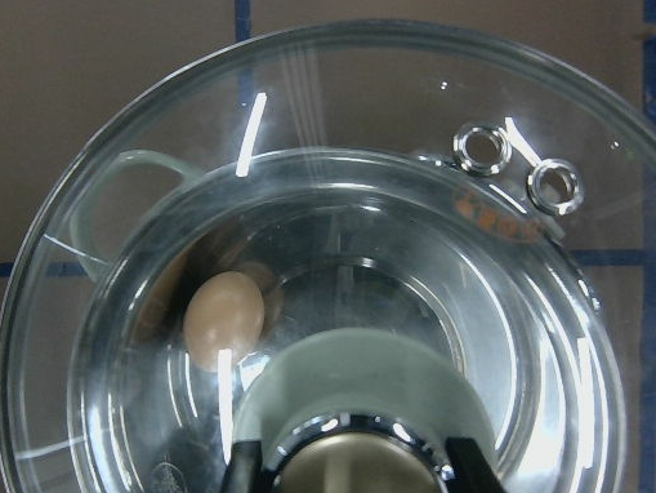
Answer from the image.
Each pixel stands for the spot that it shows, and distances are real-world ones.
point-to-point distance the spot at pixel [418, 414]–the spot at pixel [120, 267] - 135 mm
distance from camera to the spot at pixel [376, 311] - 289 mm
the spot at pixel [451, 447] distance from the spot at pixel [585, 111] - 119 mm
